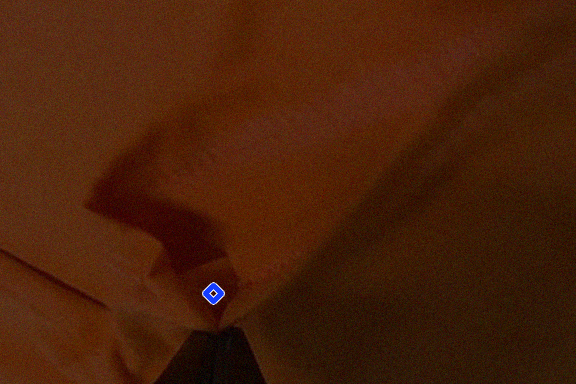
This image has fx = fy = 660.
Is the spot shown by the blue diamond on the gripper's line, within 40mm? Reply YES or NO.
YES.

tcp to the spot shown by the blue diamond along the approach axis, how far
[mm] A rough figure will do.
Approximately 25mm.

